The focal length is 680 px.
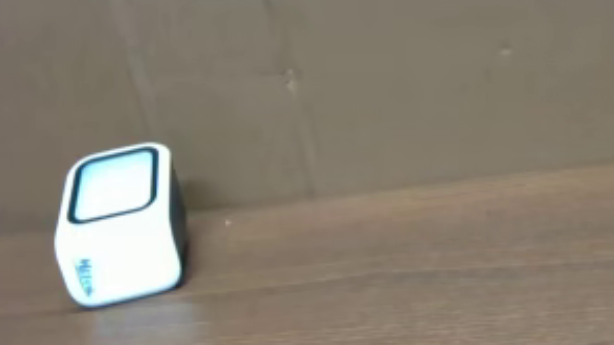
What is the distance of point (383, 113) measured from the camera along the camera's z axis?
613mm

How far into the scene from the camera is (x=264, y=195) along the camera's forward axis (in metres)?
0.674

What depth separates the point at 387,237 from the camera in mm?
551

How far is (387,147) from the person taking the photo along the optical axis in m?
0.623

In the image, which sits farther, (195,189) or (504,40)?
(195,189)

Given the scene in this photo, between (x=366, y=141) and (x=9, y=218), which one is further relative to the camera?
(x=9, y=218)

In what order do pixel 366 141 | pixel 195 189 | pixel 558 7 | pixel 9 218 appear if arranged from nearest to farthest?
pixel 558 7
pixel 366 141
pixel 195 189
pixel 9 218

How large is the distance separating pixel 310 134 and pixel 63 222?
0.223 meters

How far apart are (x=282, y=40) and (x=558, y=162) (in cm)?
26.8

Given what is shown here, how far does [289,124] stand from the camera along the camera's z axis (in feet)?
2.094

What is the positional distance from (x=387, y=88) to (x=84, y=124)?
0.301 meters

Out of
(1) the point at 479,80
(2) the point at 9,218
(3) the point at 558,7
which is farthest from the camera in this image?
(2) the point at 9,218

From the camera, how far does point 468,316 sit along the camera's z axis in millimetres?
423

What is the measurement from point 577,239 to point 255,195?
1.042 feet

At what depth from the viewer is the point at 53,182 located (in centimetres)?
72.8

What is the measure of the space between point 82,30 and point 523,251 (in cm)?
44.0

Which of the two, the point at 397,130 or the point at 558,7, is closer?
the point at 558,7

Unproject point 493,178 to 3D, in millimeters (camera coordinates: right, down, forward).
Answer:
(173, 6, 608)

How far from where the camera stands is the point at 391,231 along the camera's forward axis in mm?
557

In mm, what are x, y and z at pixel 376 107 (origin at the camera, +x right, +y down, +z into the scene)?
(65, -58, 611)

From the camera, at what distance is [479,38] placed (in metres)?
0.566

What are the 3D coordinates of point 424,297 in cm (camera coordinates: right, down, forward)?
(8.2, 8.6, 45.6)

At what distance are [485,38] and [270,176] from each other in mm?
240
